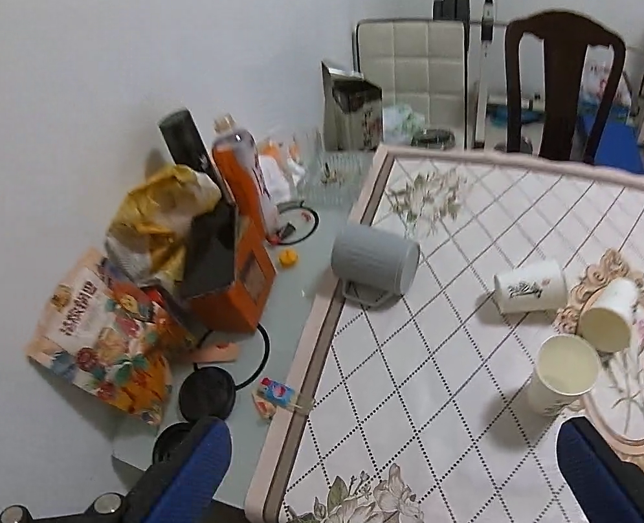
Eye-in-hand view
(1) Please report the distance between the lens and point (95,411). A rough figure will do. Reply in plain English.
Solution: Its depth is about 19 inches.
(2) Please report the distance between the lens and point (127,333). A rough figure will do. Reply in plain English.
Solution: Its depth is about 18 inches.
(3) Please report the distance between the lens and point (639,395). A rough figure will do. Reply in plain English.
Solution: Its depth is about 14 inches.
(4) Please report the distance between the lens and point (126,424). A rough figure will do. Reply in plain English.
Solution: Its depth is about 20 inches.
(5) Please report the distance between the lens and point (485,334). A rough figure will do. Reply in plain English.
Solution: Its depth is about 19 inches.
